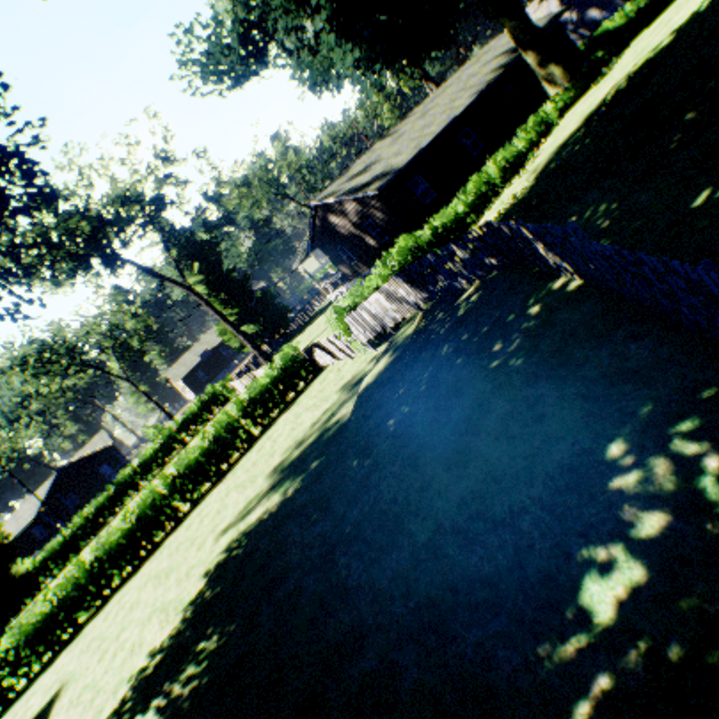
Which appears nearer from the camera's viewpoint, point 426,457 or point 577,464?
point 577,464

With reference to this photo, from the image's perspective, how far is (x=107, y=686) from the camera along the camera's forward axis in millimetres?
15106

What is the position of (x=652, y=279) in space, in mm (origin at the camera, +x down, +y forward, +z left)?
(-918, 6443, -3339)

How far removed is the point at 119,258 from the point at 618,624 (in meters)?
37.2

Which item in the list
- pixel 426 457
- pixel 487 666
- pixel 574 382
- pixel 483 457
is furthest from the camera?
pixel 426 457

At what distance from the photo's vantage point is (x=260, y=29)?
967 inches

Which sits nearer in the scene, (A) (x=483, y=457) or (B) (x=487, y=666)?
(B) (x=487, y=666)

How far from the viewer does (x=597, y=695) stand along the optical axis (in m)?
5.06

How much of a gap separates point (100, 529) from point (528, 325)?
4598 cm

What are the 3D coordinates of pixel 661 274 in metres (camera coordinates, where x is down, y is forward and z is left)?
(-0.93, 6.14, -3.28)

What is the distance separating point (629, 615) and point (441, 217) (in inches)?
790

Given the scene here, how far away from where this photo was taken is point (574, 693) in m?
5.23

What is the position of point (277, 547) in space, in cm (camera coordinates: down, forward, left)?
(437, 1357, 191)

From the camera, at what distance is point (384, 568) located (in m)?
8.95

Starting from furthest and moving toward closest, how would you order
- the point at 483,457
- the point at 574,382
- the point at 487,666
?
1. the point at 483,457
2. the point at 574,382
3. the point at 487,666

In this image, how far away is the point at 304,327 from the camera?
5264cm

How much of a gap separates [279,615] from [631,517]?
7.24 m

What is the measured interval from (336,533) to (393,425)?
2559 millimetres

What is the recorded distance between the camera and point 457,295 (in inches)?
582

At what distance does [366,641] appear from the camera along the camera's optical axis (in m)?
8.14

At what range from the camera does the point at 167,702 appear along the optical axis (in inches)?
455

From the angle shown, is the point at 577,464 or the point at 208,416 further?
the point at 208,416

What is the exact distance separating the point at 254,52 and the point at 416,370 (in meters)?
22.1
